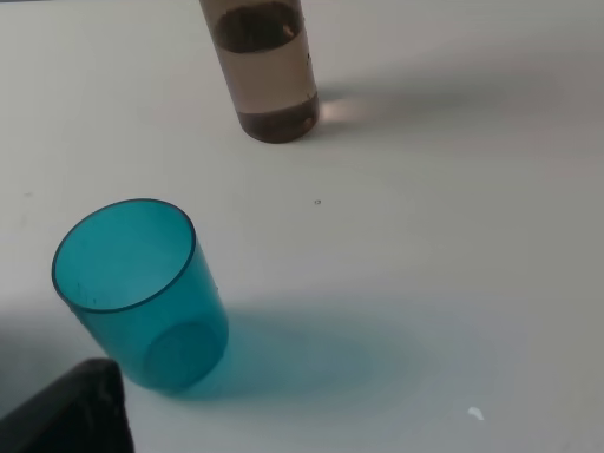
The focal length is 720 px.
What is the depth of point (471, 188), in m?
0.484
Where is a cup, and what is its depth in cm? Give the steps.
Location: (132, 276)
Opposite edges: (90, 214), (212, 366)
Size in pixels = √((212 - 90)² + (366 - 214)²) = 195 px
Real size ≈ 10.8 cm
Distance = focal length × real size / size in pixels = 720 × 10.8 / 195 = 39.9 cm
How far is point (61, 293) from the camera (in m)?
0.331
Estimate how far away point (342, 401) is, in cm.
39.3
